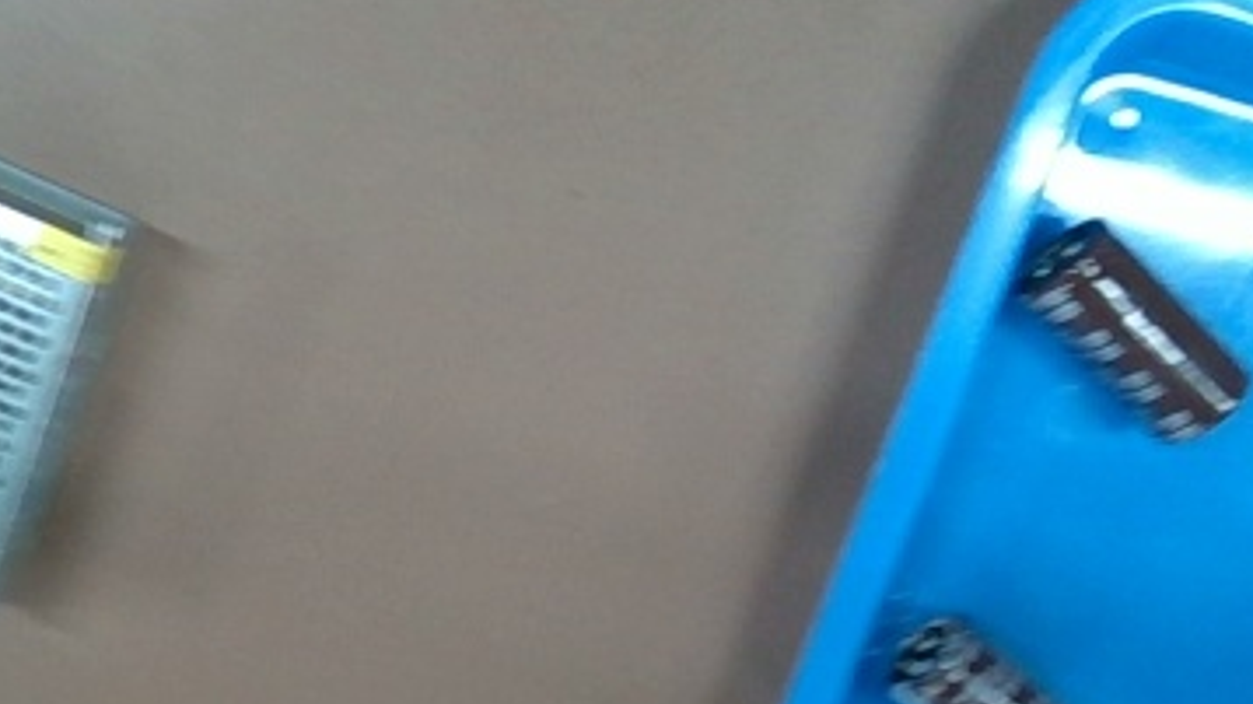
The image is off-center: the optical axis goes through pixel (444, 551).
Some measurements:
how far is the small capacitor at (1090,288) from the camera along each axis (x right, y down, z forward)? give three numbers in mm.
(170, -69, 356)
